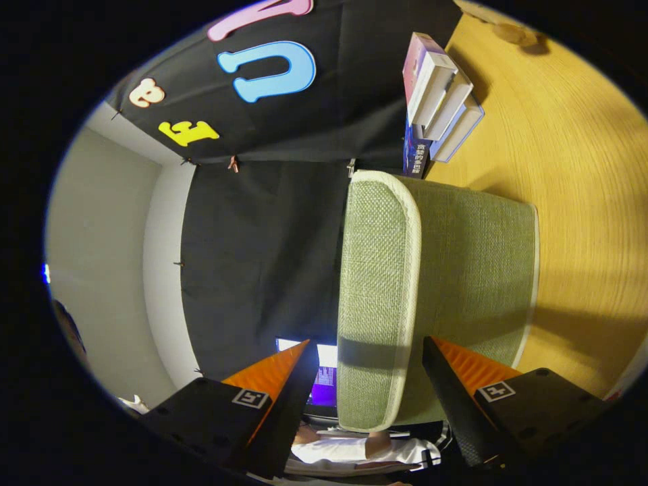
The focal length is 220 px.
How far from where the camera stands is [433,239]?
0.470ft

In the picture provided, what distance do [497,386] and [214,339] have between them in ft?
5.007

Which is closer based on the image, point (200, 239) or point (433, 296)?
point (433, 296)

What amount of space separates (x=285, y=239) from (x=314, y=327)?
524mm

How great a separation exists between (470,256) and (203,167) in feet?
5.520

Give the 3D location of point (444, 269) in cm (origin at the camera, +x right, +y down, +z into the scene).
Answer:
(8.6, 2.2, 14.2)

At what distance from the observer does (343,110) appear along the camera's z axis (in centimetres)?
70.6

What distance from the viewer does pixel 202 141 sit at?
985mm

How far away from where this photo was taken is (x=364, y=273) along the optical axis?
0.133 m

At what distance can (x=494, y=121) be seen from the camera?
181mm

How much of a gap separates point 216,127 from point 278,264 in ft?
2.863

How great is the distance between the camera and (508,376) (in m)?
0.058

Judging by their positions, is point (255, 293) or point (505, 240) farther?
point (255, 293)

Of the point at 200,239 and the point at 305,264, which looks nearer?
the point at 305,264

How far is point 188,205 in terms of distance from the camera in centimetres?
133.9

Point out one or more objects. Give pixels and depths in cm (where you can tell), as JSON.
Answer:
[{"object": "storage box", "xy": [445, 283], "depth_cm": 14.1}, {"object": "wooden counter", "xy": [580, 169]}, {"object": "lit screen", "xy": [326, 372]}]

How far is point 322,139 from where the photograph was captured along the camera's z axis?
0.951 metres

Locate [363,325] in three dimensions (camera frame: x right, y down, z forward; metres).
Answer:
(0.023, 0.060, 0.130)
